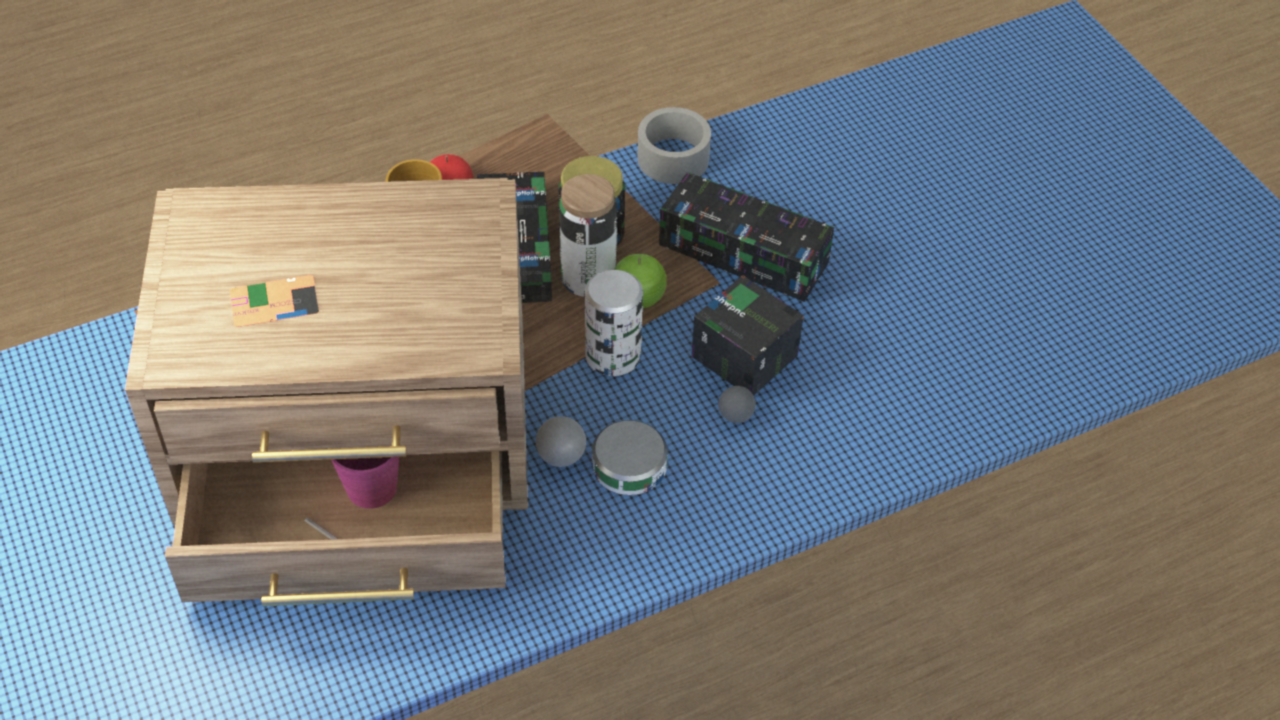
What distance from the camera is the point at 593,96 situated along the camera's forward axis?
3.647m

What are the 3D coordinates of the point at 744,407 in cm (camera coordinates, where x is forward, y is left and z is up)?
(191.1, -11.9, -5.4)

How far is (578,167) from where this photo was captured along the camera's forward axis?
2.054m

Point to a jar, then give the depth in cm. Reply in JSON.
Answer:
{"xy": [587, 230], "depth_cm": 195.8}

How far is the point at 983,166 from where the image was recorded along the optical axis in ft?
7.281

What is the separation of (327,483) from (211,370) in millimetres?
235

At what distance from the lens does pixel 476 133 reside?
356.5cm

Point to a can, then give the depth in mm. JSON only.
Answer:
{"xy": [629, 457], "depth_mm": 1863}

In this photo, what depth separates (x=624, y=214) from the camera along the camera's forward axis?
6.850 feet

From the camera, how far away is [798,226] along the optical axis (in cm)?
204.9

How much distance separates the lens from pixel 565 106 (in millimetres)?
3624

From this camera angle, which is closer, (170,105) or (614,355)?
(614,355)

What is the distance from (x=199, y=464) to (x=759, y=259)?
0.705 m

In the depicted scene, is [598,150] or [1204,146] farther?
[598,150]

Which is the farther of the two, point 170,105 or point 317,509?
point 170,105

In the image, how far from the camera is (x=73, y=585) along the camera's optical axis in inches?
70.27

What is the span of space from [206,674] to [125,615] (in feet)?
0.388

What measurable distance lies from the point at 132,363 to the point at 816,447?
2.490ft

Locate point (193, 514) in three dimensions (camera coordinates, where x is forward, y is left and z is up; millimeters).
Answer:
(1777, 475, -164)
